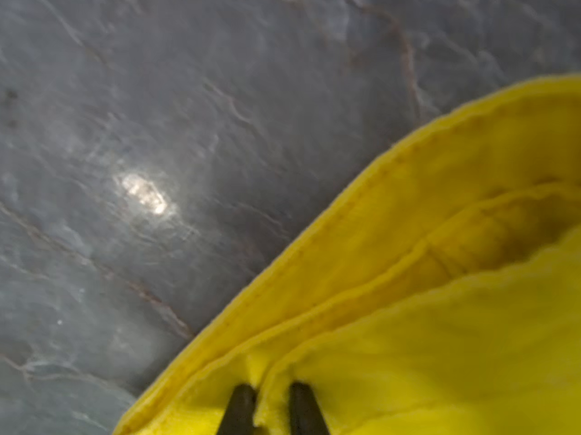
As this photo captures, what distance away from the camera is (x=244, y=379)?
0.269 feet

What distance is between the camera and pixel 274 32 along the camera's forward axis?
0.07 meters

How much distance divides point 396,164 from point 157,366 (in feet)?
0.29

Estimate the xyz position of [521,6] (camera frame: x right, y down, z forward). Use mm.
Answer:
(47, -40, 69)

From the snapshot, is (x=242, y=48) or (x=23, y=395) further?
(x=23, y=395)

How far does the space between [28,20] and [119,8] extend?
0.02m

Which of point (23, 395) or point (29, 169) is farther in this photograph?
point (23, 395)

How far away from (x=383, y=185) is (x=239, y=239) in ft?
0.12

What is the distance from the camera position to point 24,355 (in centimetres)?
8.7

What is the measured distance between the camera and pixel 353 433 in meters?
0.09

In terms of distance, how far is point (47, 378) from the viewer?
0.298ft

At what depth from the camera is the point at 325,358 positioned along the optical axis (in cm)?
8.2

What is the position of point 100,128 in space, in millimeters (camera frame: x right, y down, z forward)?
(-44, -19, 67)

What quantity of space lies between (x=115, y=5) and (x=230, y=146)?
0.03 metres

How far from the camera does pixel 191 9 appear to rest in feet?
0.20

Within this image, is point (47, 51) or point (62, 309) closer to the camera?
point (47, 51)

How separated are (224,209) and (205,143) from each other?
0.052 feet

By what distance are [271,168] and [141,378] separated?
7.7cm

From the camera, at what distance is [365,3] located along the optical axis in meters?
0.07

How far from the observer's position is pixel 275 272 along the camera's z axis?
0.08 meters

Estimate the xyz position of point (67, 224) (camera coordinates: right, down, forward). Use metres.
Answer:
(-0.058, 0.002, 0.074)
